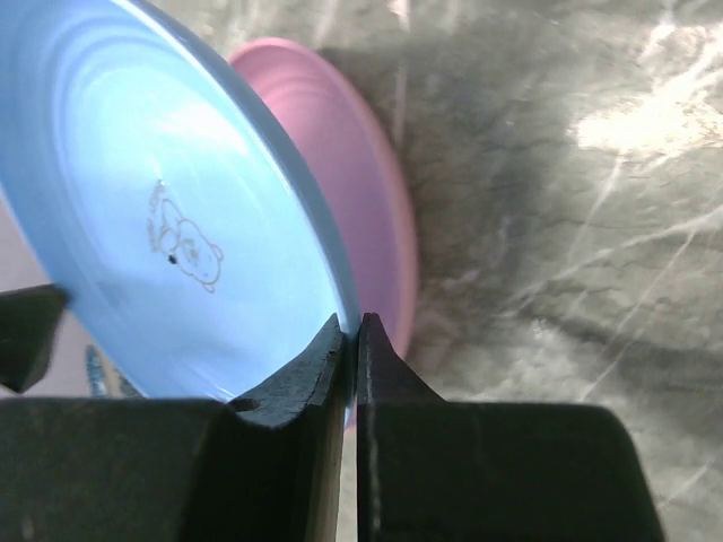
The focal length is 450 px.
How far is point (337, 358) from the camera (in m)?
0.102
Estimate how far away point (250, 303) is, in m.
0.183
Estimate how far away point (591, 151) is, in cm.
13.2
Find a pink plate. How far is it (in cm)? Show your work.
Pixel: (337, 134)
Endpoints: (275, 38), (415, 302)
Apparent size = √((415 − 275)² + (302 − 38)²) = 299 px
Real size ≈ 13.4 cm
Depth = focal length × real size / apparent size = 450 × 13.4 / 299 = 20.2 cm
